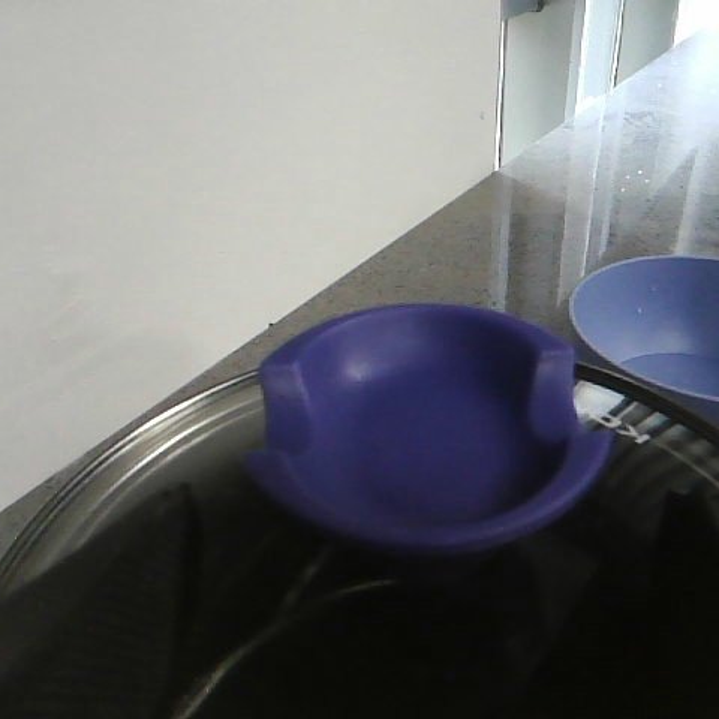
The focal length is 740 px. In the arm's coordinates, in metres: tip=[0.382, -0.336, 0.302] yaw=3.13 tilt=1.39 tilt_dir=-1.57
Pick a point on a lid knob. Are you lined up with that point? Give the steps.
Lid knob: at (430, 426)
Spot straight below the gripper: (429, 539)
Error right in the picture ≈ 0.000 m
Error up in the picture ≈ 0.021 m
Picture right, in the arm's axes = (cos(yaw), sin(yaw)) = (cos(3.13), sin(3.13)) = (-1.000, 0.012)
Picture up, in the arm's axes = (-sin(yaw), cos(yaw)) = (-0.012, -1.000)
Move = error right * picture right + error up * picture up = 0.000 * (-1.000, 0.012) + 0.021 * (-0.012, -1.000) = (0.000, -0.021) m
Target = tip + move = (0.382, -0.336) + (0.000, -0.021) = (0.382, -0.357) m
Length of the move = sqrt(0.000^2 + (-0.021)^2) = 0.021 m
Lined up (within 0.02 m)? 0.021 >= 0.02, so no
